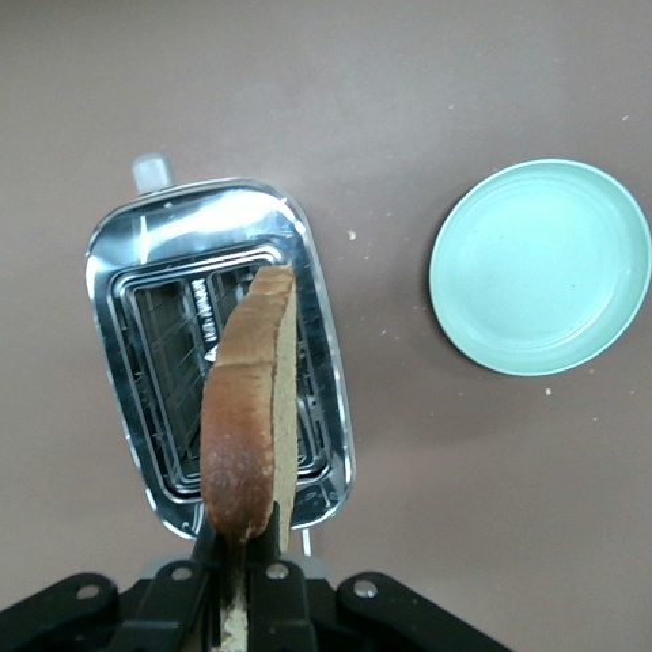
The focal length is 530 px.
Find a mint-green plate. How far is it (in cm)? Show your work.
Position in the image: (544, 258)
Endpoints: (459, 348), (621, 187)
Span in the image = √((621 - 459)² + (348 - 187)²) = 228 px
Real span ≈ 19.8 cm
Depth = focal length × real span / span in the image = 530 × 19.8 / 228 = 46.0 cm
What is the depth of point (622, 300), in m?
0.488
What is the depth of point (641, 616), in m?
0.575
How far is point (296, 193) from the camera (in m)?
0.498
